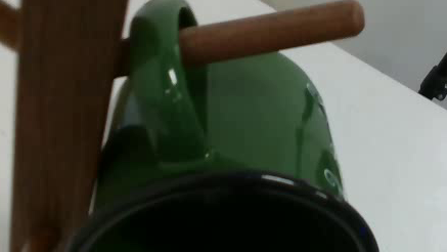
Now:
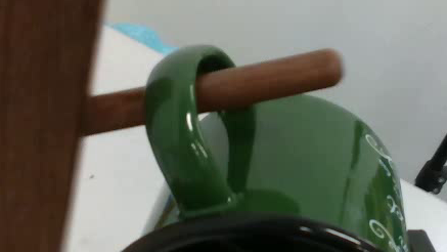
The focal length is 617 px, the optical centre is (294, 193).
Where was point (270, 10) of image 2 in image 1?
out of view
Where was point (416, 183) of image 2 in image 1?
[421, 90]
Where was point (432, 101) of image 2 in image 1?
[442, 3]
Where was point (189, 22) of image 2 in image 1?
out of view
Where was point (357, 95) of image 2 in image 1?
out of view
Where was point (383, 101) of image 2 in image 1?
[392, 2]
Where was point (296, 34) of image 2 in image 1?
out of view
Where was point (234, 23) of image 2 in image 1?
out of view
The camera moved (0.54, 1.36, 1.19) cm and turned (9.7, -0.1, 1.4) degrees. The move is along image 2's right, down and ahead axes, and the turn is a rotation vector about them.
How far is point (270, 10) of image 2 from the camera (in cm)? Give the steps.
In image 1: out of view, so can't triangulate
Depth: about 94.9 cm
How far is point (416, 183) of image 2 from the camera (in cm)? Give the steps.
In image 1: (421, 90)
Lens distortion: small
Corrected for the turn = (421, 90) rotated by (-9.7, 0.1, -1.4) degrees = (419, 192)
Disparity in y = 192 - 183 = 9 px, too small to triangulate
Depth: about 81.3 cm
